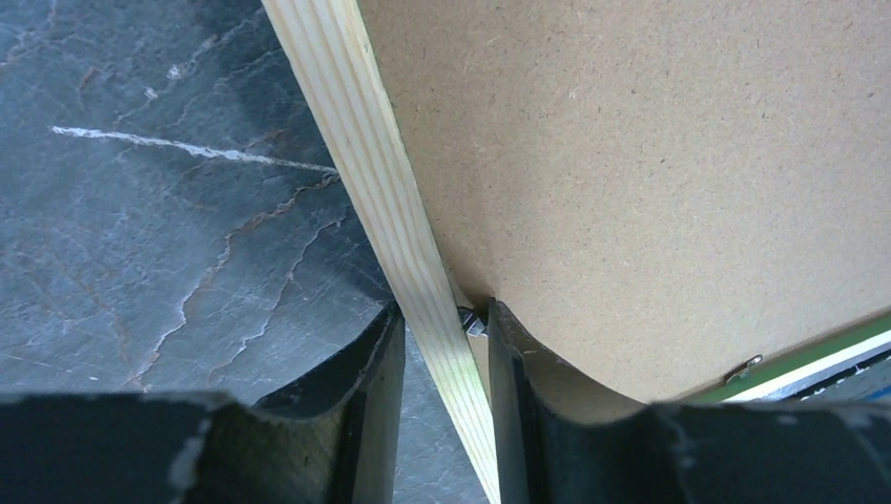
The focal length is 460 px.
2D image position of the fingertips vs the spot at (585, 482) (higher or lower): higher
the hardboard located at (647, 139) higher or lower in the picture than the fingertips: higher
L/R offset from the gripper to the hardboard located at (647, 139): 6.1cm right
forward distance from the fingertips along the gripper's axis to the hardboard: 3.3cm
